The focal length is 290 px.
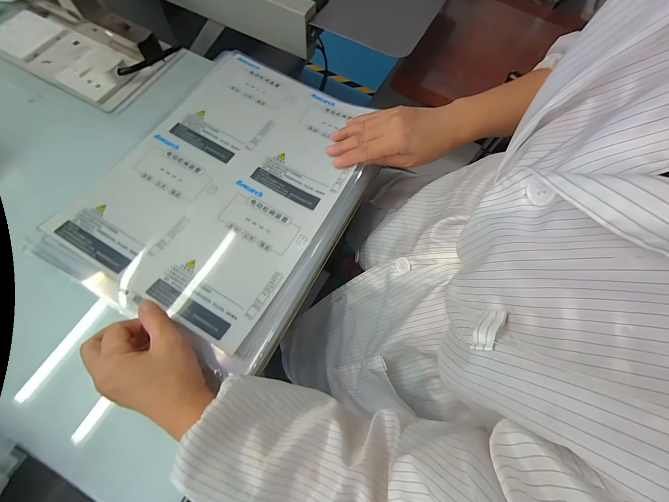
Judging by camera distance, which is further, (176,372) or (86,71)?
(86,71)

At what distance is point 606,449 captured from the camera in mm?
103

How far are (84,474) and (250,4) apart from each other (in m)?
0.693

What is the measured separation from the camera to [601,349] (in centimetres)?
12.6

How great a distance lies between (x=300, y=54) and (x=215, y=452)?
2.035 feet

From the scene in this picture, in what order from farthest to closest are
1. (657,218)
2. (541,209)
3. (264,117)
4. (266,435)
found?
(264,117) > (266,435) > (541,209) > (657,218)

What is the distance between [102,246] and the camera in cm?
32.4

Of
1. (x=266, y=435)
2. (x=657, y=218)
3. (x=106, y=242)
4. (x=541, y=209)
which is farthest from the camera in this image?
(x=106, y=242)

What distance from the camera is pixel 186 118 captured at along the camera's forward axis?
404 mm

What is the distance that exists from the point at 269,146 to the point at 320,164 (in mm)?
78

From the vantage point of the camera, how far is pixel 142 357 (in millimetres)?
249

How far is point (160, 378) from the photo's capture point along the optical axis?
244 mm

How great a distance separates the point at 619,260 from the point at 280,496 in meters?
0.268

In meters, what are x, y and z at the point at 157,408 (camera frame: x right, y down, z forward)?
(-0.145, 0.129, 0.235)

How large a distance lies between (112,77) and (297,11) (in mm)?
310

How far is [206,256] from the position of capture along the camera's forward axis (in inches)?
13.03

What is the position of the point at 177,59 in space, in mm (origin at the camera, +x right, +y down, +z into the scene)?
(-253, -309, 463)

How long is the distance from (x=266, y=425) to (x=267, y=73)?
1.540 feet

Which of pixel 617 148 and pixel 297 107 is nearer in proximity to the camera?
pixel 617 148

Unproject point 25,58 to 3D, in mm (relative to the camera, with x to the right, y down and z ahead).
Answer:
(-497, -311, 463)

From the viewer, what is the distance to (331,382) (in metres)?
0.451

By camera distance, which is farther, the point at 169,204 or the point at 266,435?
the point at 169,204

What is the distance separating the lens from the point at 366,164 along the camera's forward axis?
1.199 ft
